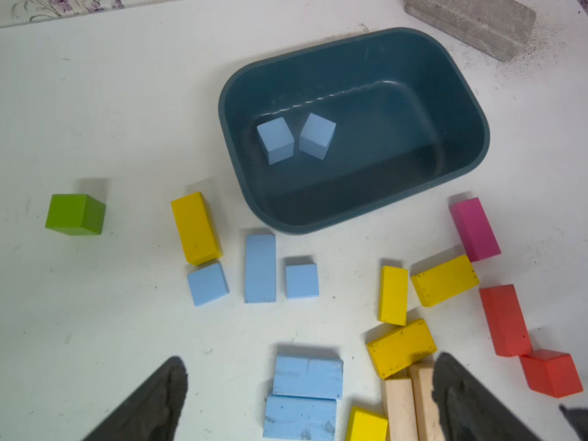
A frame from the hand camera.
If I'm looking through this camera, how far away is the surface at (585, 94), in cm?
36 centimeters

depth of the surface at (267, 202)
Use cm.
30 centimeters

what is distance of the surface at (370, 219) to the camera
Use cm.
31 centimeters

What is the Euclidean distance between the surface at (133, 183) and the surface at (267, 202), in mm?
139 millimeters

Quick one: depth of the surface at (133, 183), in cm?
31 centimeters

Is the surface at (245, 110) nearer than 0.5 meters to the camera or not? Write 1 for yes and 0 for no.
1

